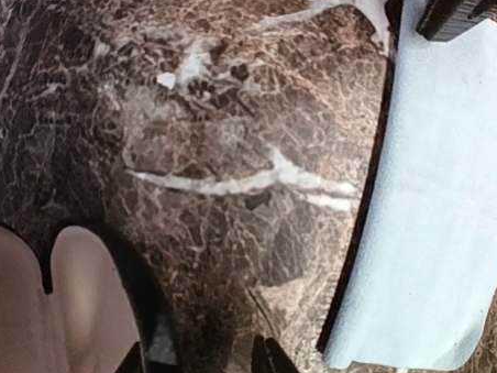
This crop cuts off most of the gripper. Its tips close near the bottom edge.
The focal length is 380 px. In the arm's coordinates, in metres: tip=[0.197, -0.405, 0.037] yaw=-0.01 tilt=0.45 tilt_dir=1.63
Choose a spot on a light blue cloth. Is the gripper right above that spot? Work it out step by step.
Light blue cloth: pixel (442, 220)
Spot straight below the gripper: (208, 322)
Gap right in the picture ≈ 0.082 m
Gap up in the picture ≈ 0.031 m
Picture right, in the arm's axes = (cos(yaw), sin(yaw)) = (cos(-0.01), sin(-0.01)) = (1.000, -0.010)
Picture up, in the arm's axes = (-sin(yaw), cos(yaw)) = (0.010, 1.000)
Move = gap right · picture right + gap up · picture up = 0.082 · (1.000, -0.010) + 0.031 · (0.010, 1.000) = (0.082, 0.030) m
Target = tip + move = (0.197, -0.405) + (0.082, 0.030) = (0.279, -0.375) m
Length of the move = √(0.082² + 0.030²) = 0.087 m
Lined up (within 0.02 m)? 0.087 ≥ 0.02, so no
